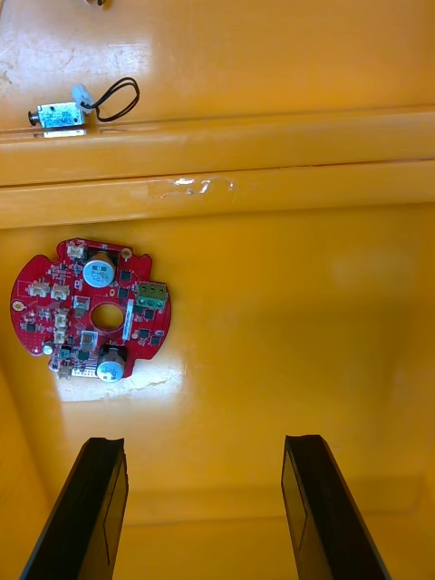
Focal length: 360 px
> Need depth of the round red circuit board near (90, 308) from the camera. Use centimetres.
The round red circuit board near (90, 308) sits about 20.7 centimetres away.
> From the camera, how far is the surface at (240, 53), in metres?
About 0.167 metres from the camera.
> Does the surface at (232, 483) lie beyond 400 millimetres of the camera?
no
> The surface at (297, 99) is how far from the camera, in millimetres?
Maybe 175 millimetres.
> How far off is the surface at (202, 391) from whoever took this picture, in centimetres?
24.3 centimetres, roughly.
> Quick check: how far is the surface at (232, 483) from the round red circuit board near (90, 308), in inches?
The distance is about 7.2 inches.
